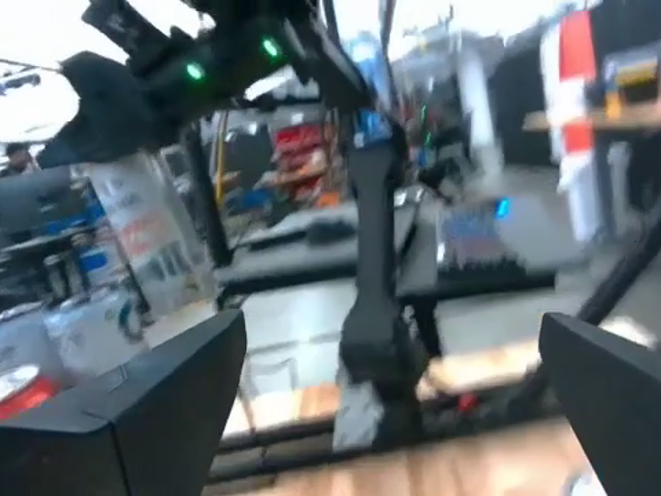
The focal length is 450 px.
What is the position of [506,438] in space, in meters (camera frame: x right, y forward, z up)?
(0.199, 0.490, -0.216)

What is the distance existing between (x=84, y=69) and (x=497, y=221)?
3.160 feet

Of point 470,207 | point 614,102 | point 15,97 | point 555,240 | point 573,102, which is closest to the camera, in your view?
point 555,240

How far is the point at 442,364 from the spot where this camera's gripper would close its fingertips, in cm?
59.7

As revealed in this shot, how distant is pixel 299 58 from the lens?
0.361 metres

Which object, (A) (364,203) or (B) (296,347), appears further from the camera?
(B) (296,347)

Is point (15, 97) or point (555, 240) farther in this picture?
point (15, 97)

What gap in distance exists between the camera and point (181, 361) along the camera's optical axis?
0.077 m

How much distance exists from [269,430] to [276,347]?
223.3 cm

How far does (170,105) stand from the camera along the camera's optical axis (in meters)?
0.347

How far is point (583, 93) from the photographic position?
239.8 centimetres

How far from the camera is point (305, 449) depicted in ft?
1.793

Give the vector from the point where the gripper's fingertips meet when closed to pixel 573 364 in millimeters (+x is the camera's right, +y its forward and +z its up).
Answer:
(35, -19, -4)

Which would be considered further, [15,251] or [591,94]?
[15,251]

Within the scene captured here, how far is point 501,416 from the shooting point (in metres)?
0.498

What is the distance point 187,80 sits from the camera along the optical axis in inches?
13.54

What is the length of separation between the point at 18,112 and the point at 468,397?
551.7 centimetres

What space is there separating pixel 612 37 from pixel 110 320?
145.93 inches

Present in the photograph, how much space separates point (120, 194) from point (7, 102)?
5446mm

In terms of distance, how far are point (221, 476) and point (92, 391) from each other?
0.555 meters

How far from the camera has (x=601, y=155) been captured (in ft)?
9.306

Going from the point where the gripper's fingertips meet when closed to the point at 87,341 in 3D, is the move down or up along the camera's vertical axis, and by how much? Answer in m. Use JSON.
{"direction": "down", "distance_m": 0.044}

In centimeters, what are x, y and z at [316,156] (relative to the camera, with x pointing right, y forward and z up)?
(-18.2, 582.3, 118.7)

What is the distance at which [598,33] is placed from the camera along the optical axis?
3130 millimetres

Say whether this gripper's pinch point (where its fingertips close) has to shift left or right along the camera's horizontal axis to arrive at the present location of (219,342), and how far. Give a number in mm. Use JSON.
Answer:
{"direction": "left", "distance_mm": 38}

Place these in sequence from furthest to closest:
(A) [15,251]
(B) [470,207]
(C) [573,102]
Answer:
1. (A) [15,251]
2. (C) [573,102]
3. (B) [470,207]

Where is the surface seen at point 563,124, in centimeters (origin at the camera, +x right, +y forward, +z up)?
(142.1, 263.6, 75.1)
